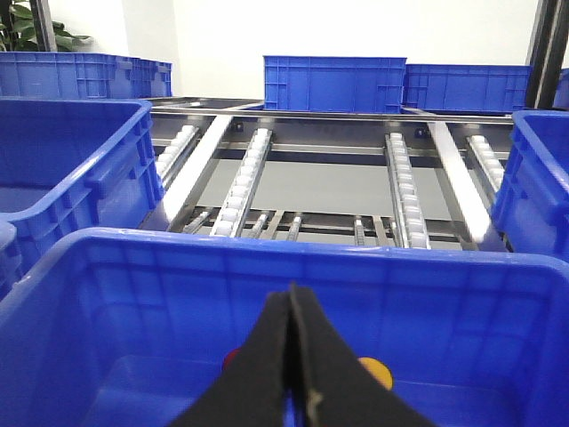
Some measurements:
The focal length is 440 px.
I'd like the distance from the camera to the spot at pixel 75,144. The spot at pixel 75,144 sits about 722 millimetres away.
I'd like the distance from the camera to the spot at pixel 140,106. The spot at pixel 140,106 sits about 667 millimetres away.
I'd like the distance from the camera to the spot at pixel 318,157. The spot at pixel 318,157 sits about 1020 millimetres away.
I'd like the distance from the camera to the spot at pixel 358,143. The spot at pixel 358,143 sits about 1027 millimetres away.
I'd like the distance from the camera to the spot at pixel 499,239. The spot at pixel 499,239 sits about 625 millimetres away.
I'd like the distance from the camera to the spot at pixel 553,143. The spot at pixel 553,143 sits about 631 millimetres away.
